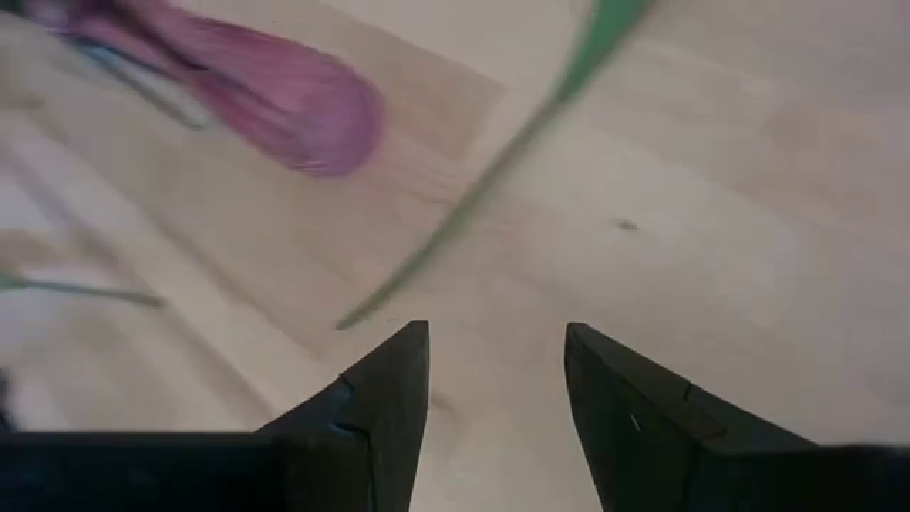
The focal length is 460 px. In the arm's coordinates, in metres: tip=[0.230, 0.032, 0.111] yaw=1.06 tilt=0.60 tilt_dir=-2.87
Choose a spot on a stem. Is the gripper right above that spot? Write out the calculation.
Stem: pixel (469, 214)
Spot straight below the gripper: (588, 309)
Offset right in the image ≈ -0.060 m
Offset up in the image ≈ 0.049 m
Image right, in the arm's axes = (cos(yaw), sin(yaw)) = (cos(1.06), sin(1.06)) = (0.489, 0.872)
Image up, in the arm's axes = (-sin(yaw), cos(yaw)) = (-0.872, 0.489)
Move = offset right × image right + offset up × image up = -0.060 × (0.489, 0.872) + 0.049 × (-0.872, 0.489) = (-0.072, -0.028) m
New position = tip + move = (0.230, 0.032) + (-0.072, -0.028) = (0.158, 0.004) m
Distance to move = √((-0.072)² + (-0.028)²) = 0.077 m
Lined up (within 0.02 m)? 0.077 ≥ 0.02, so no
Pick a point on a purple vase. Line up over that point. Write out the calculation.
Purple vase: pixel (285, 100)
Spot straight below the gripper: (588, 309)
Offset right in the image ≈ -0.132 m
Offset up in the image ≈ 0.101 m
Image right, in the arm's axes = (cos(yaw), sin(yaw)) = (cos(1.06), sin(1.06)) = (0.489, 0.872)
Image up, in the arm's axes = (-sin(yaw), cos(yaw)) = (-0.872, 0.489)
Move = offset right × image right + offset up × image up = -0.132 × (0.489, 0.872) + 0.101 × (-0.872, 0.489) = (-0.153, -0.066) m
New position = tip + move = (0.230, 0.032) + (-0.153, -0.066) = (0.077, -0.034) m
Distance to move = √((-0.153)² + (-0.066)²) = 0.167 m
Lined up before moving (within 0.02 m)? 0.167 ≥ 0.02, so no
